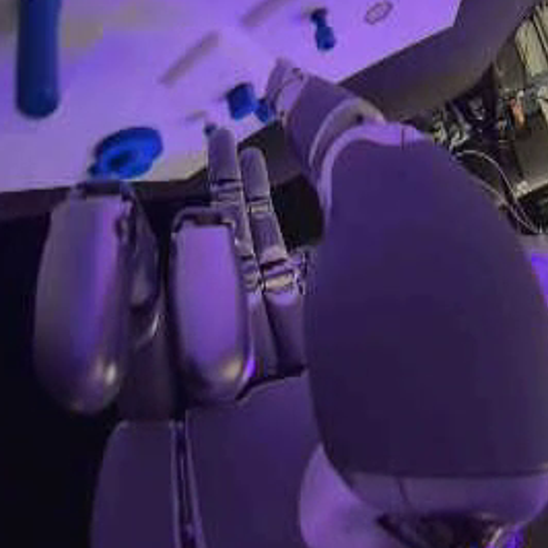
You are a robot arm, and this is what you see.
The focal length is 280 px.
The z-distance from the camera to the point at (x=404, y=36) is 8 inches.
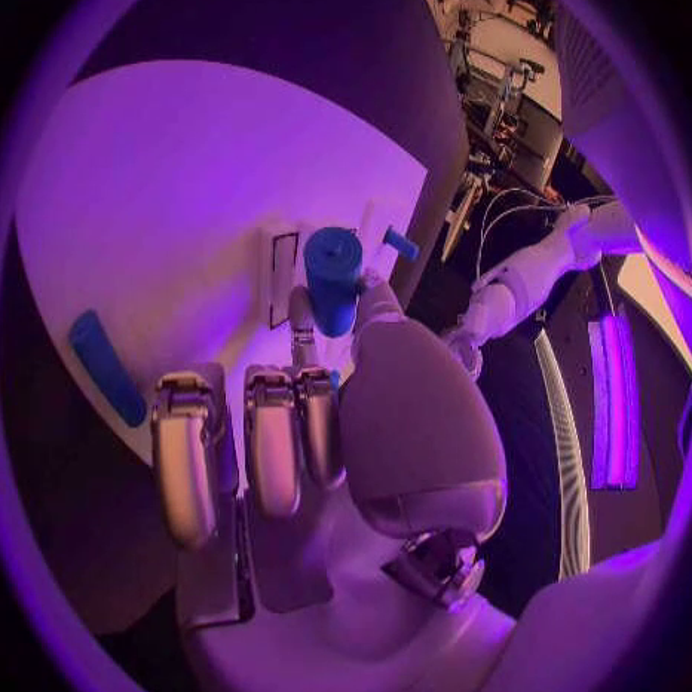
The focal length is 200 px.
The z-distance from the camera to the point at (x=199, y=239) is 3 inches.
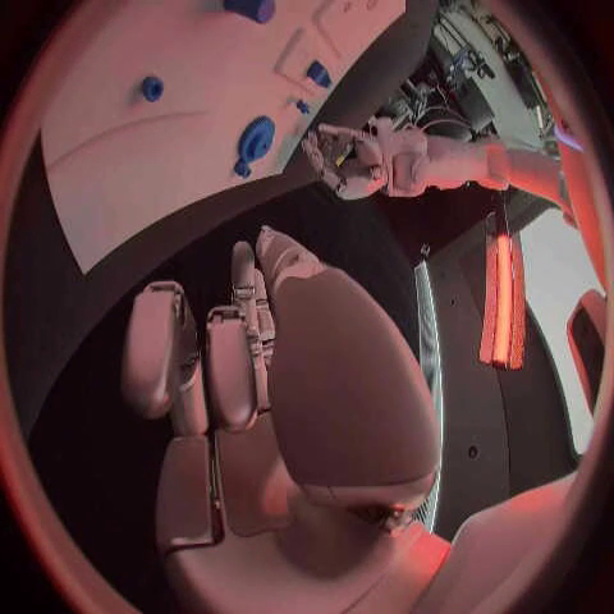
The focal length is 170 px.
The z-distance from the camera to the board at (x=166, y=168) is 5 inches.
